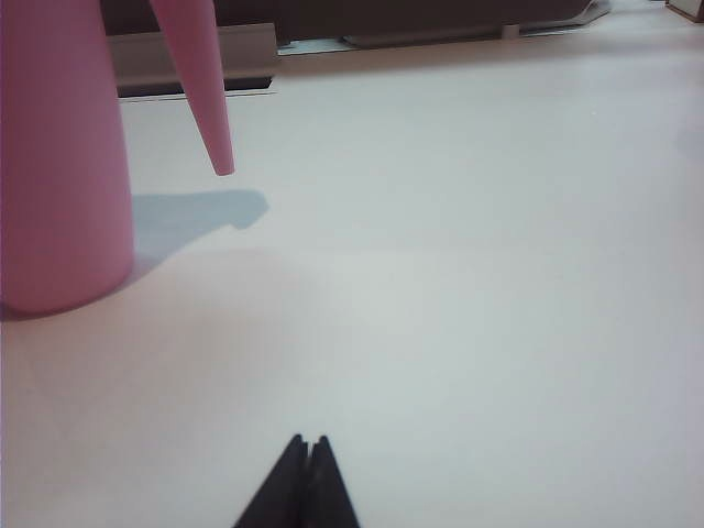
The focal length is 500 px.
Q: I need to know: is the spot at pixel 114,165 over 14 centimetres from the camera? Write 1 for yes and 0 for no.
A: 1
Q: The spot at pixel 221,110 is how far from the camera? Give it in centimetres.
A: 30.1 centimetres.
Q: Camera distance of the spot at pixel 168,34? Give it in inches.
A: 10.4 inches.
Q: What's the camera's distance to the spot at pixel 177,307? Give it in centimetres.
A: 31.2 centimetres.
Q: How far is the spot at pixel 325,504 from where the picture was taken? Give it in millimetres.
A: 82 millimetres.
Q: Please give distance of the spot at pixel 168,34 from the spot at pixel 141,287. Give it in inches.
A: 6.2 inches.
